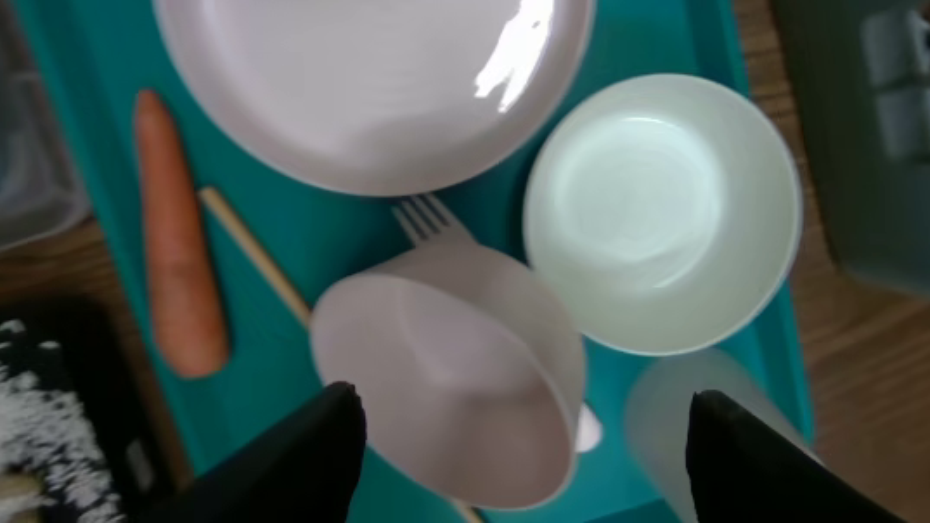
If you cut the picture in two and binned the half without the carrot, which half, left or right, did you bin?
a: right
b: left
=> a
If you stood in front of the camera looking at it, would the carrot be on your left?
a: no
b: yes
=> a
